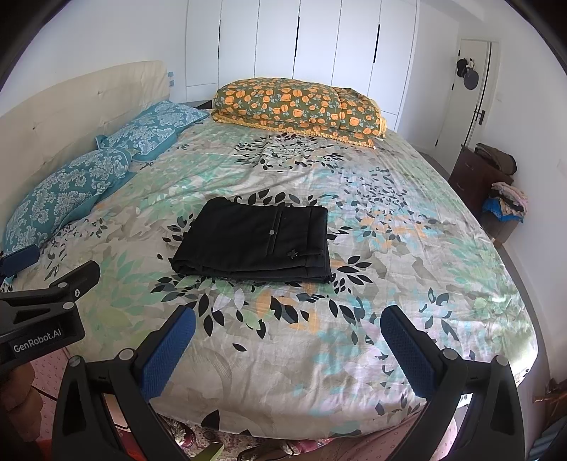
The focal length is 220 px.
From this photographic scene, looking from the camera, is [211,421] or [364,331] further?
[364,331]

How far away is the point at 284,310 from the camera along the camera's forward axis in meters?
0.370

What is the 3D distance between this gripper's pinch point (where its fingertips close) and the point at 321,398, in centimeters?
22.9

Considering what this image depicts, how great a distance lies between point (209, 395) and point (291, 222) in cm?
36.6

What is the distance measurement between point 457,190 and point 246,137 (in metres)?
1.891

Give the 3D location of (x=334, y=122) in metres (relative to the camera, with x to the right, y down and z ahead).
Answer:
(0.243, -0.612, 0.957)

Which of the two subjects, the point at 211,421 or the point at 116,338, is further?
the point at 116,338

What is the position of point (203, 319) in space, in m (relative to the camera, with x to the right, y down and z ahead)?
(-0.144, 0.131, 0.343)

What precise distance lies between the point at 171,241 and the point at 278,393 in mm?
414

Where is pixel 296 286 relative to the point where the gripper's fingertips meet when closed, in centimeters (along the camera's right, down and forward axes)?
(1.7, 4.5, 28.3)

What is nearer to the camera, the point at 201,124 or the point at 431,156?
the point at 201,124

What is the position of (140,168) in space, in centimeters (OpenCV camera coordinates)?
(-62.6, -32.3, 73.8)

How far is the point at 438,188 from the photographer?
2.544ft

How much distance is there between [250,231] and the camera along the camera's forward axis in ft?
1.504

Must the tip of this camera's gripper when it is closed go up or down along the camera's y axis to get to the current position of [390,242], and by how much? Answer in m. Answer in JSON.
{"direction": "up", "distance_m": 0.041}

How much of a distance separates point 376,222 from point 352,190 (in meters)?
0.157

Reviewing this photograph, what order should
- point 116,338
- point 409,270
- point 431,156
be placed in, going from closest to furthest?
1. point 116,338
2. point 409,270
3. point 431,156

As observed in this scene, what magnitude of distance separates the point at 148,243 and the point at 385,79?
8.123 feet

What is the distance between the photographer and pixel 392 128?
2.007m

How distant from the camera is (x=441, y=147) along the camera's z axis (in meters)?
2.325

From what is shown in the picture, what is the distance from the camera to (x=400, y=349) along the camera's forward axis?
8.4cm

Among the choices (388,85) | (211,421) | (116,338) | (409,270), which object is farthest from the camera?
(388,85)

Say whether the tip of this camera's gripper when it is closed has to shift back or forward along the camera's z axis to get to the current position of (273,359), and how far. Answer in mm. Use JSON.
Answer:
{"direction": "forward", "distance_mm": 173}

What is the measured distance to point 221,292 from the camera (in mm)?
390

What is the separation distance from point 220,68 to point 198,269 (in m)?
2.326

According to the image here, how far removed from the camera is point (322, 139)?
102.3cm

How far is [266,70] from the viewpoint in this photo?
168.6cm
